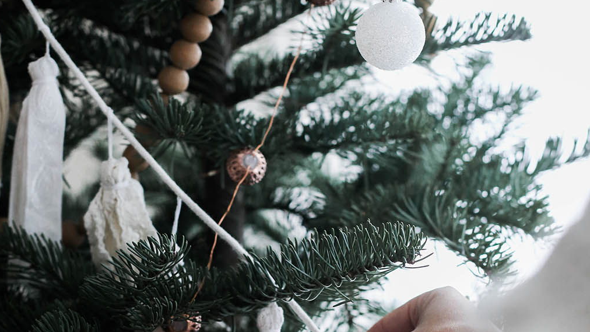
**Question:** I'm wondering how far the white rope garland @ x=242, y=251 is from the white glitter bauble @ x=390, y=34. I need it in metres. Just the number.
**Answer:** 0.157

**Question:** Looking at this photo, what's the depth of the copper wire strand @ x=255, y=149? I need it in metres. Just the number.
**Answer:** 0.716

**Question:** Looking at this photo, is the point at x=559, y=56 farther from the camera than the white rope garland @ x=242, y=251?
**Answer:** yes

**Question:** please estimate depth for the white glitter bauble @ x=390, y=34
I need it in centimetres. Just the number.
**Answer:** 66.3

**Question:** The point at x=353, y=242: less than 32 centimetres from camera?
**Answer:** no

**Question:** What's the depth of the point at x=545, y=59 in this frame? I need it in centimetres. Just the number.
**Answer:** 98.1

